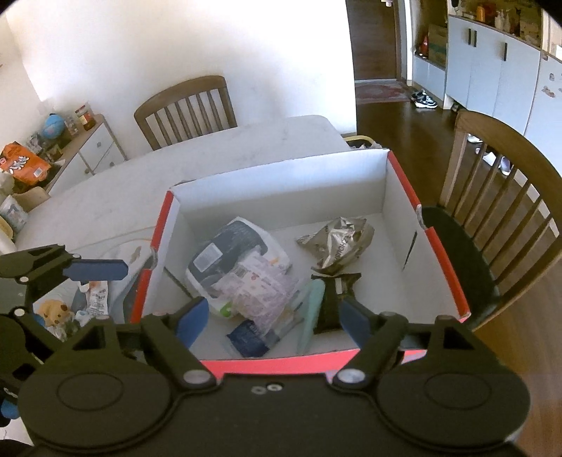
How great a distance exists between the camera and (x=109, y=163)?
3.636 feet

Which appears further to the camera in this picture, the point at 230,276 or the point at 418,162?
the point at 418,162

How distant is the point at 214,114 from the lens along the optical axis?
1118 mm

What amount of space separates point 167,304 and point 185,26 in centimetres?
116.5

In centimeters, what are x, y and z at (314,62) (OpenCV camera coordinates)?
(18.4, -82.5, 100.0)

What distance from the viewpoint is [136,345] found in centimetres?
8.0

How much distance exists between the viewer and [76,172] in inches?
33.73

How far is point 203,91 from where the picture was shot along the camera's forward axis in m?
1.01

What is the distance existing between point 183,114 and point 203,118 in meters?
0.10

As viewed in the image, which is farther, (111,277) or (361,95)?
(361,95)

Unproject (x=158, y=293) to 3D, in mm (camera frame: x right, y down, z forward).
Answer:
(-118, 54, 243)

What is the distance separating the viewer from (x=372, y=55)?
218.0 cm

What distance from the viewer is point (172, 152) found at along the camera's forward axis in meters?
0.60

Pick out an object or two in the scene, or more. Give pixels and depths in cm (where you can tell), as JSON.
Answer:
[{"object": "plush toy", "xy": [53, 313]}, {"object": "table", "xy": [234, 146], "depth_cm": 54.6}, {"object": "mint green stick", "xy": [311, 313], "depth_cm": 26.0}, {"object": "crumpled gold wrapper", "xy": [337, 243], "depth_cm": 28.5}, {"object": "box", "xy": [281, 181], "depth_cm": 30.9}, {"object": "black sachet", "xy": [337, 288], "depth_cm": 26.5}]

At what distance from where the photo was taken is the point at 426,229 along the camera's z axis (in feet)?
0.68

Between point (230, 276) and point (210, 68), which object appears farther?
point (210, 68)

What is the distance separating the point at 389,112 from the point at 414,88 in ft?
2.43

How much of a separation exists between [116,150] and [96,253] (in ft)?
3.39
